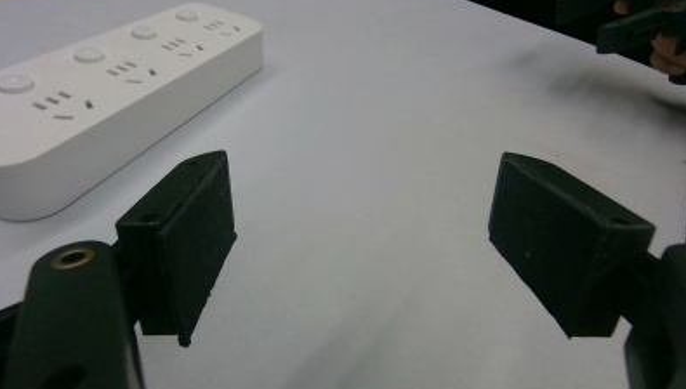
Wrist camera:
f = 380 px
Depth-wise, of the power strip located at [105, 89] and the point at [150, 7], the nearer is the power strip located at [105, 89].
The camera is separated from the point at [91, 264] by 6.8 centimetres.
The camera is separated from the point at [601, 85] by 39.6 centimetres.
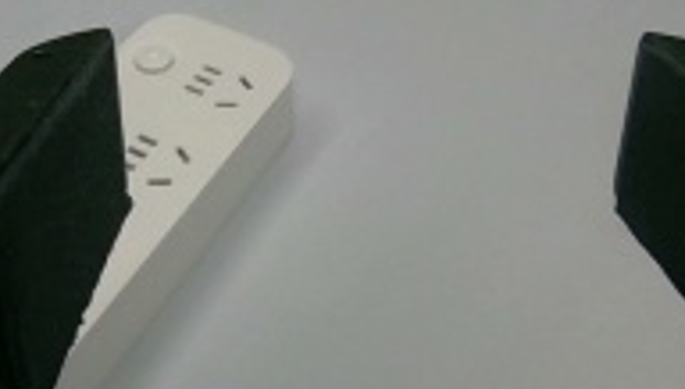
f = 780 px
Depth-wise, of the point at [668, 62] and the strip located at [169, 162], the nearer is the point at [668, 62].
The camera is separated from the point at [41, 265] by 8.2 centimetres.
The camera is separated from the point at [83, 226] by 9.5 centimetres.
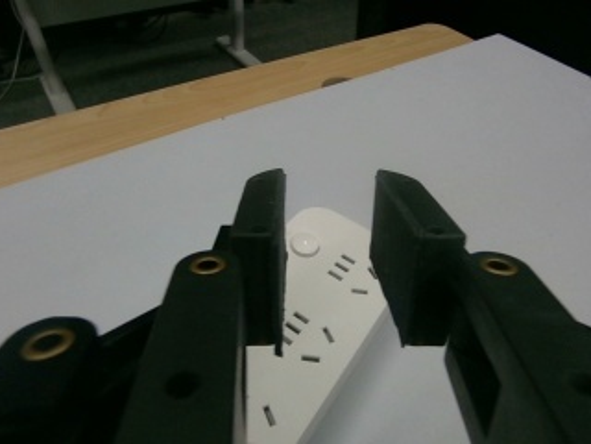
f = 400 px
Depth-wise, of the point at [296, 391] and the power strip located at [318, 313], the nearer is the point at [296, 391].
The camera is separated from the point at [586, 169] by 32.7 centimetres.
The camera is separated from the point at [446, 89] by 39.9 centimetres.
